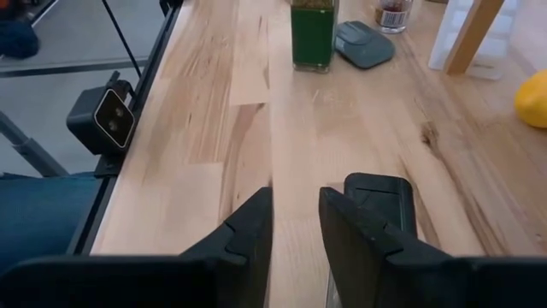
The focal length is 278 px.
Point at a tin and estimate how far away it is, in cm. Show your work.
Pixel: (385, 201)
Opposite edges: (351, 174), (415, 211)
Size in the image = √((415 - 351)² + (211 - 174)²) = 74 px
Real size ≈ 3.3 cm
Distance from the camera = focal length · real size / size in the image = 278 · 3.3 / 74 = 12.4 cm
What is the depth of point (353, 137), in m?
0.257
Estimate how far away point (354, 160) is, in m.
0.244
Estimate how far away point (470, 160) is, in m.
0.230
